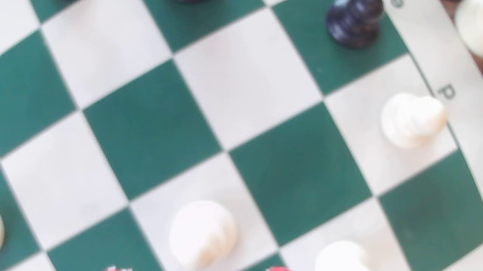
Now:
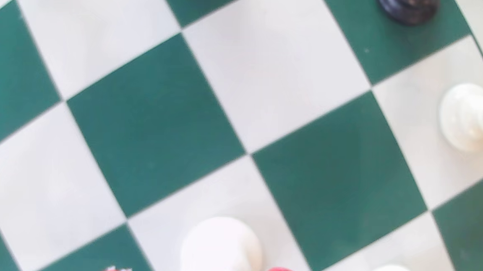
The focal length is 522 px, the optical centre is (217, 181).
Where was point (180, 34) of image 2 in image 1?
[172, 59]
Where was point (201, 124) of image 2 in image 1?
[188, 128]
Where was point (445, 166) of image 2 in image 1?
[388, 161]
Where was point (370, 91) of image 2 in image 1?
[322, 101]
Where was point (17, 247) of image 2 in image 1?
[38, 227]
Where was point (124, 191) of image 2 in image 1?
[127, 181]
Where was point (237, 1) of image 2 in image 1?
[217, 31]
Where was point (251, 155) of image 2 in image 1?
[228, 152]
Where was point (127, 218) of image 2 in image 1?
[129, 201]
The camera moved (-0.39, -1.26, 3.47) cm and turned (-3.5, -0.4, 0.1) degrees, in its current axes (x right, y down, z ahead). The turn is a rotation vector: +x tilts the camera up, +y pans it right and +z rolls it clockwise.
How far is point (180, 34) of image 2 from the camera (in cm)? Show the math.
Same point in image 1: (172, 59)
Lens distortion: too large to triangulate
Depth ≈ 12.6 cm
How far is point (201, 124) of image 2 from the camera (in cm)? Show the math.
Same point in image 1: (188, 128)
Lens distortion: small
Without the rotation = (188, 128) rotated by (3.5, 0.4, -0.1) degrees = (191, 96)
Disparity in y = 96 - 124 = -28 px
Pixels from centre = 96 - 181 = -85 px
Depth = (focal length · move down - pixels from centre · move ahead) / disparity = (522 · (-1.26) - (-85) · 3.47) / (-28) = (-657.72 - (-294.95)) / (-28) = -362.77 / (-28) = 13.0 cm
